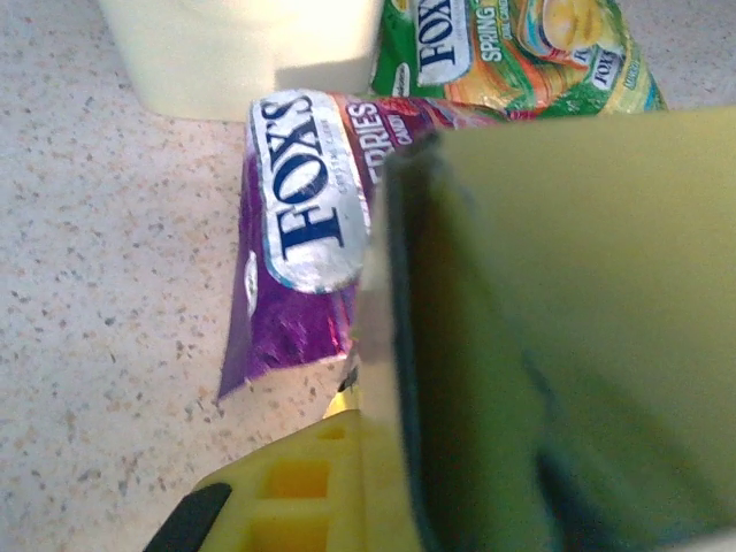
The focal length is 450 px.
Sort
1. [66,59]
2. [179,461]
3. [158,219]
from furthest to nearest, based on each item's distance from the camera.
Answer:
1. [66,59]
2. [158,219]
3. [179,461]

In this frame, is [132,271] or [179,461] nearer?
[179,461]

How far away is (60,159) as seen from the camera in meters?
0.20

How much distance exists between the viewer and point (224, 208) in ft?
0.63

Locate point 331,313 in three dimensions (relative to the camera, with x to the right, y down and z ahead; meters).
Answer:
(-0.011, 0.011, 0.136)

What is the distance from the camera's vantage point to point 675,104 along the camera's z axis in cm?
28.0

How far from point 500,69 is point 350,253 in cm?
15.6

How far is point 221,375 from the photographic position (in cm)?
15.1

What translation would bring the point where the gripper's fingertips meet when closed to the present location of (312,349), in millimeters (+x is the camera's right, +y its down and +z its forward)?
(-18, -12, 43)

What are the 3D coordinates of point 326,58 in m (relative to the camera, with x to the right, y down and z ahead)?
(-0.019, -0.096, 0.197)

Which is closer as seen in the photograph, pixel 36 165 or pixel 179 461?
pixel 179 461

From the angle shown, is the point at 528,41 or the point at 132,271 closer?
the point at 132,271

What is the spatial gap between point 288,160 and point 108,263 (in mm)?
82

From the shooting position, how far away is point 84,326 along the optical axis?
0.515ft

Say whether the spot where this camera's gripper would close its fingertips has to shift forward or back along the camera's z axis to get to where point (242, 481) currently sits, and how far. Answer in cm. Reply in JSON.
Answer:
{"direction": "back", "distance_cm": 2.9}

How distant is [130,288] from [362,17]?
5.74 inches

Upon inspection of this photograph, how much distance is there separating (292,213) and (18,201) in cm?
12.6

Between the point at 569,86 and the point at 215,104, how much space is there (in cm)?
17.6

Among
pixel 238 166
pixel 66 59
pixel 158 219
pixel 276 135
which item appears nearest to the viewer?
pixel 276 135

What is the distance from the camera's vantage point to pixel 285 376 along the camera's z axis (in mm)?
156

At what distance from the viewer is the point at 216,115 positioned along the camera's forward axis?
0.21 meters

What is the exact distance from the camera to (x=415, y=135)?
6.26 inches

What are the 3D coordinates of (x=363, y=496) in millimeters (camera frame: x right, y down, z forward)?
(-1, 30, 61)

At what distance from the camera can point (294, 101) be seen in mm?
171

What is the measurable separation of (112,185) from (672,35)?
1.284 feet

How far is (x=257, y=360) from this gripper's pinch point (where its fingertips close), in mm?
49

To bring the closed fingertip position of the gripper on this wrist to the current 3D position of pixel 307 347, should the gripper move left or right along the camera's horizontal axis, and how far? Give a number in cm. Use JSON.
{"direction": "left", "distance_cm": 1.9}
